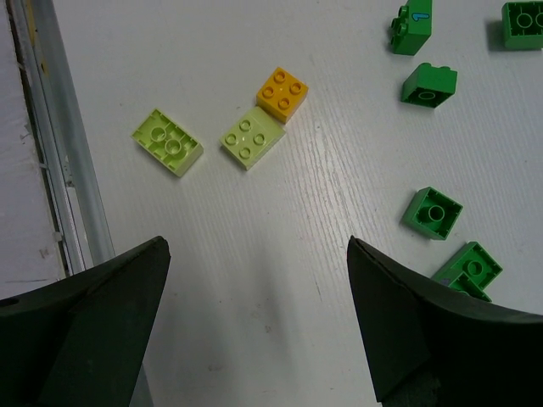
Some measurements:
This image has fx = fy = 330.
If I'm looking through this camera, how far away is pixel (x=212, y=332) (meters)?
0.274 meters
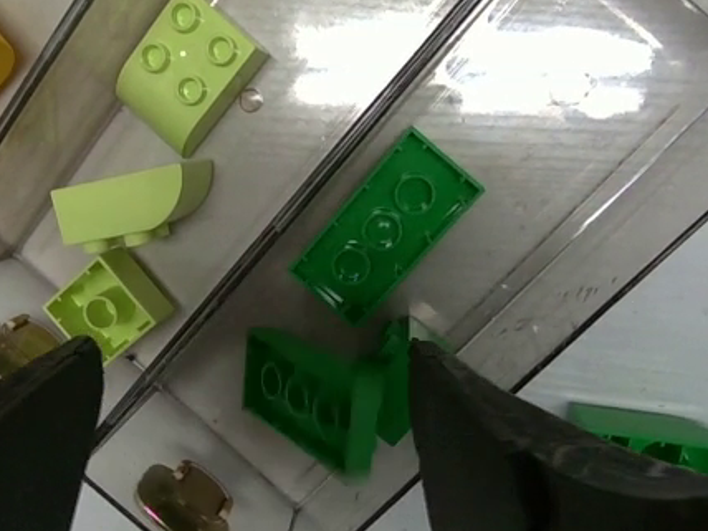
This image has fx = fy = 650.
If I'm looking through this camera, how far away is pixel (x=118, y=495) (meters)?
0.193 meters
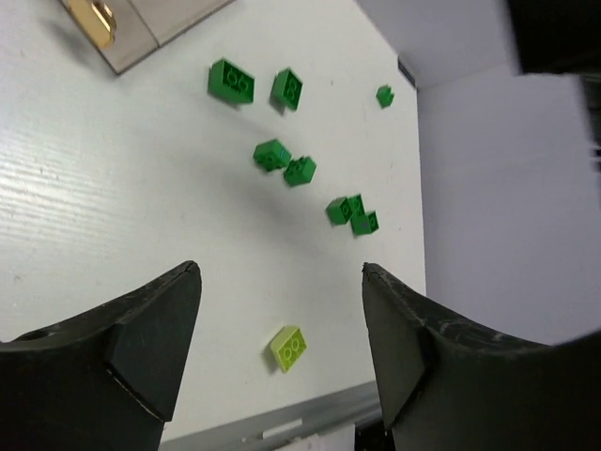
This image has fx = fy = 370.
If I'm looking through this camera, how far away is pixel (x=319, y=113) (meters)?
0.568 meters
